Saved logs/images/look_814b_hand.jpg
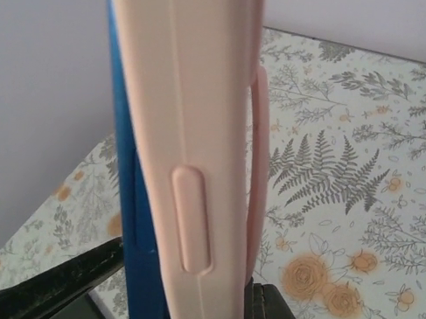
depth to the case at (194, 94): 41 mm.
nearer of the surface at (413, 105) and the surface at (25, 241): The surface at (413, 105).
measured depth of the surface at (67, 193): 651 mm.
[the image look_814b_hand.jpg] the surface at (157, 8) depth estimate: 36 mm.
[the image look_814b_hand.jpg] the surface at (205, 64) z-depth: 39 mm.
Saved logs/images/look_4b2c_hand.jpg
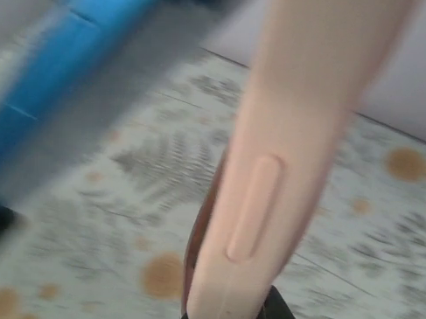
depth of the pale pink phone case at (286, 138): 47 mm.
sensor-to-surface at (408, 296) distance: 304 mm.
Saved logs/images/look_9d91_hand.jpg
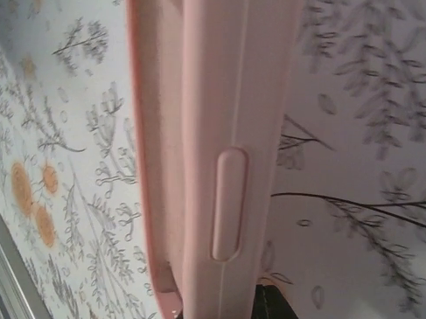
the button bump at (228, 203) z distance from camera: 48 mm.
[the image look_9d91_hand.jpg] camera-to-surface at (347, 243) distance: 97 mm.
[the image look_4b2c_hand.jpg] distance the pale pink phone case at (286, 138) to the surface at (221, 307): 34 mm.
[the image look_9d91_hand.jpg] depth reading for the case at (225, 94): 41 mm.
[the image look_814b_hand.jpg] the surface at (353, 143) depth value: 397 mm.
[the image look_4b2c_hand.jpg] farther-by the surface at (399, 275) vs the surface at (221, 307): 251 mm.
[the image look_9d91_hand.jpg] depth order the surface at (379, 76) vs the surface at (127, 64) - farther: The surface at (127, 64).
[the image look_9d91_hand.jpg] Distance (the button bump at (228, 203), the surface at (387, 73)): 58 mm.
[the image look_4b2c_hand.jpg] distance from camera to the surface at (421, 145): 377 mm.
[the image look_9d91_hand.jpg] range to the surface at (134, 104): 148 mm.
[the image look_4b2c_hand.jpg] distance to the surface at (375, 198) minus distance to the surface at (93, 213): -57 mm.
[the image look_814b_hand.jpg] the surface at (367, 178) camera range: 365 mm.
